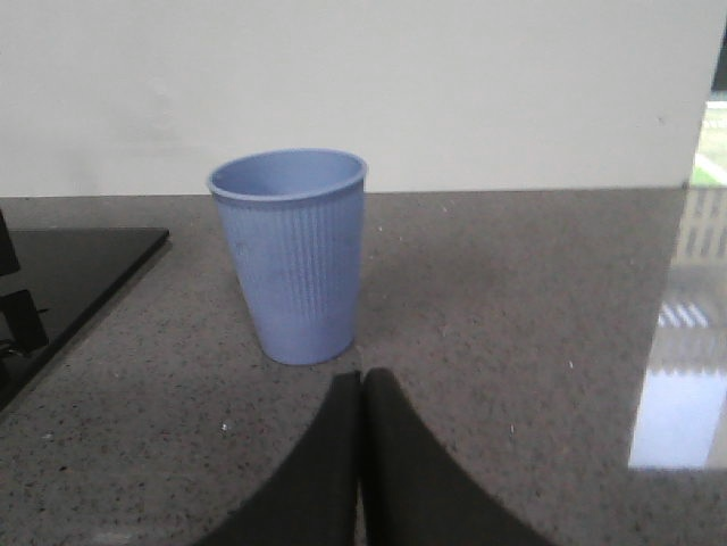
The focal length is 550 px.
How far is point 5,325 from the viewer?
356 millimetres

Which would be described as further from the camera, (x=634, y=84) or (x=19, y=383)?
(x=634, y=84)

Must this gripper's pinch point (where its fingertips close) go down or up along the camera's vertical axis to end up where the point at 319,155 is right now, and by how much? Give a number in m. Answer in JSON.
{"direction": "up", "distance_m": 0.092}

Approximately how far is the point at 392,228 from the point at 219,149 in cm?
20.4

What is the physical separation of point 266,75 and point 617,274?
35.1cm

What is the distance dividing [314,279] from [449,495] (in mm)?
210

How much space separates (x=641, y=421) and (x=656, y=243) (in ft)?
0.666

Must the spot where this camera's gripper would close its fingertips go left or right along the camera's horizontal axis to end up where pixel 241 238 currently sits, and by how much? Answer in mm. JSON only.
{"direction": "left", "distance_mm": 62}

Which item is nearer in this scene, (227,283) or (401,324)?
(401,324)

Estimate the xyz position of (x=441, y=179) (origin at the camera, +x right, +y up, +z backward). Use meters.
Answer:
(0.072, 0.080, -0.544)

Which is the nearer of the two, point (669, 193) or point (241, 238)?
point (241, 238)

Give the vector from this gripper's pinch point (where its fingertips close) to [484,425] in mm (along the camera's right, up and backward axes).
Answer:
(55, -46, -148)

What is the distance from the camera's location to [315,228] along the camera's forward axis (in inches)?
10.24

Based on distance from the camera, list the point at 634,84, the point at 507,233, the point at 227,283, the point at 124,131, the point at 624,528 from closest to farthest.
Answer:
1. the point at 624,528
2. the point at 227,283
3. the point at 507,233
4. the point at 634,84
5. the point at 124,131

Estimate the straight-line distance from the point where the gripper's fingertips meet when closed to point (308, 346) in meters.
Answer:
0.188

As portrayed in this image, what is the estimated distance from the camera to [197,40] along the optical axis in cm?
51.4

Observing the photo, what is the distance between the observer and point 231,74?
524 millimetres

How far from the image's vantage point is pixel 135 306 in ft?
1.261

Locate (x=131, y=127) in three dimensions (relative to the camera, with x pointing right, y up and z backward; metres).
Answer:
(-0.234, 0.132, -0.553)

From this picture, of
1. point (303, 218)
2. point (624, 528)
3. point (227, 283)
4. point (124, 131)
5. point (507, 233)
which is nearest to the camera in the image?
point (624, 528)

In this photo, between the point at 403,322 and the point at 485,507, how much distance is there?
0.277 metres

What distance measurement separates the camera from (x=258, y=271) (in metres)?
0.275

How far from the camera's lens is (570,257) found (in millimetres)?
412

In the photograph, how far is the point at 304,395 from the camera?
0.289 meters

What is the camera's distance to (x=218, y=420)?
0.278 metres

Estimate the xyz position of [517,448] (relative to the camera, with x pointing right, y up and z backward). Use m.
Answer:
(0.067, -0.084, -0.251)

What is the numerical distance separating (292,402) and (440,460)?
21.5cm
